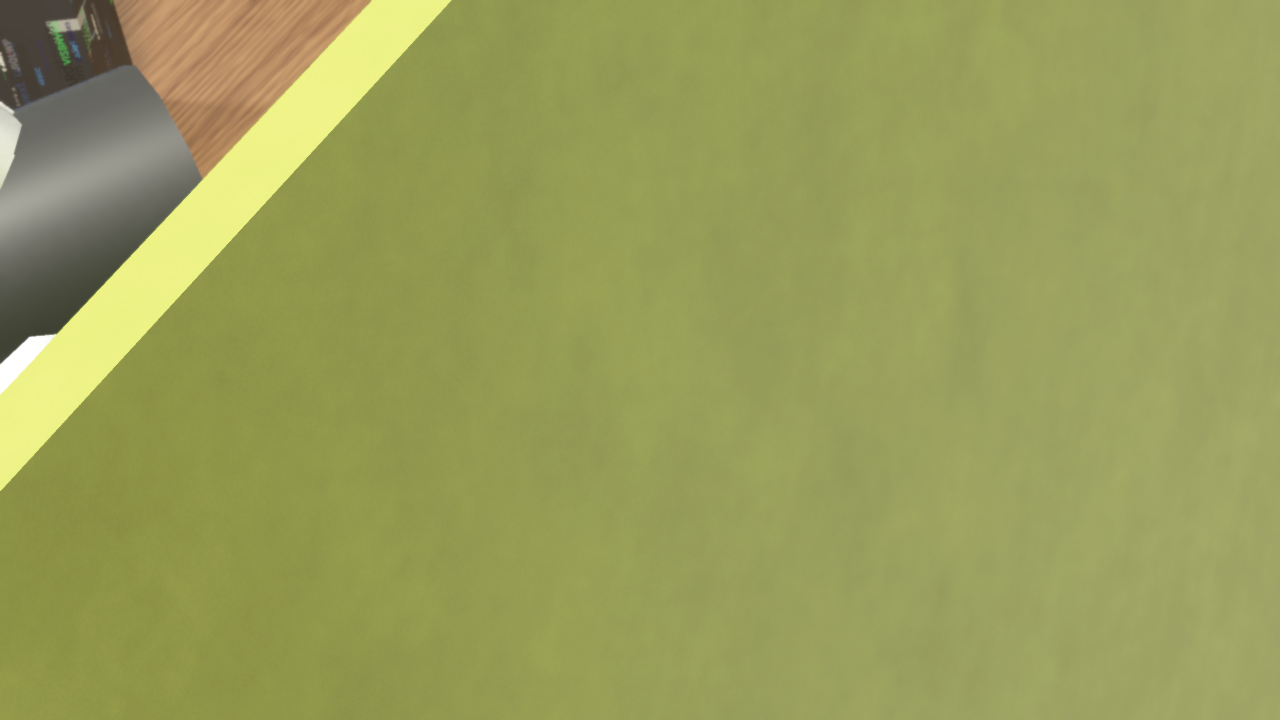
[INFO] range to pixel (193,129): 5.9 ft
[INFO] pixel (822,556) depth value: 3.7 ft
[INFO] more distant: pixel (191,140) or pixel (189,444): pixel (191,140)
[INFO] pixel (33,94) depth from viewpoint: 5.8 ft
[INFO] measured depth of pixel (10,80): 5.8 ft
